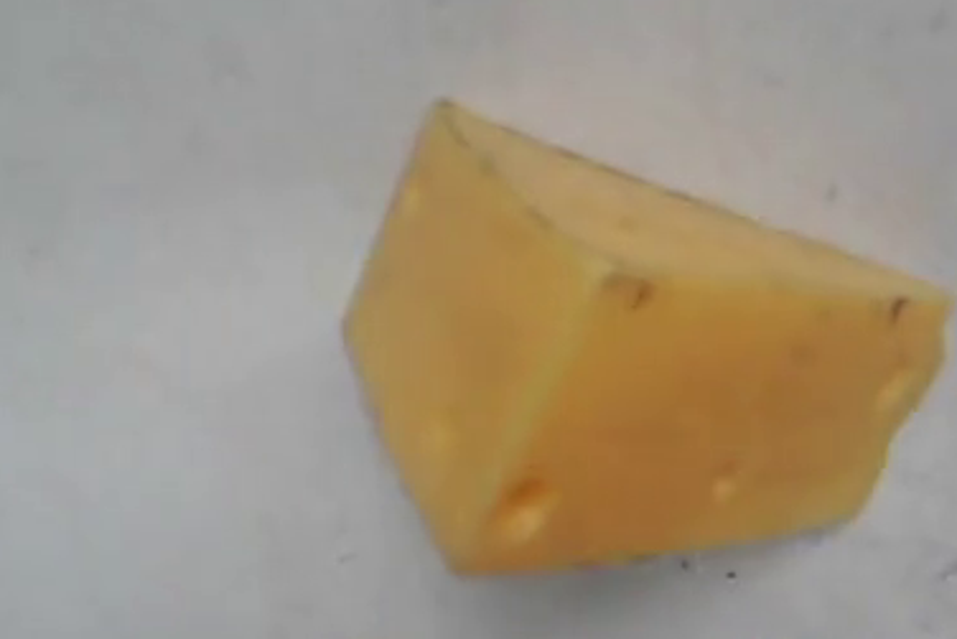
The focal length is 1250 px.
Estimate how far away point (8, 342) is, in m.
0.159
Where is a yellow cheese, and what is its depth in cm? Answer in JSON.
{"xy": [640, 380], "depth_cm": 12.0}
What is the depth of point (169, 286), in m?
0.156
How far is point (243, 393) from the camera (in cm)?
16.2
